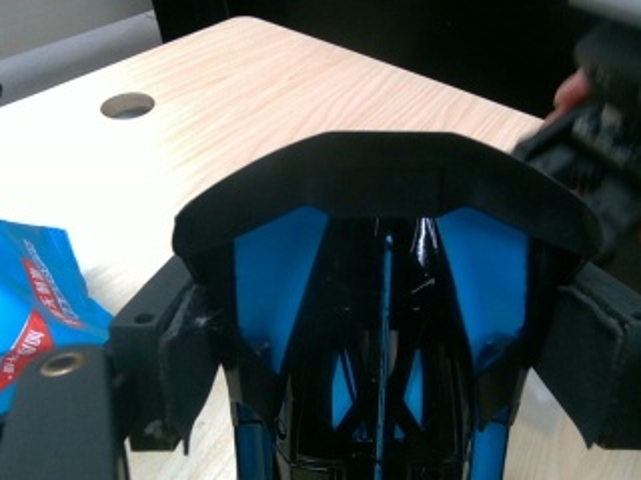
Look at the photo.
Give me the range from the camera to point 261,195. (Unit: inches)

2.5

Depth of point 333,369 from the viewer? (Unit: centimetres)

8.1

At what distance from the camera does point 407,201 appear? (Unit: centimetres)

6.2

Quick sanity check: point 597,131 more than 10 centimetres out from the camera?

Yes.

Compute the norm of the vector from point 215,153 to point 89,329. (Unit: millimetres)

209

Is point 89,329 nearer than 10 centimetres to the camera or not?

No.

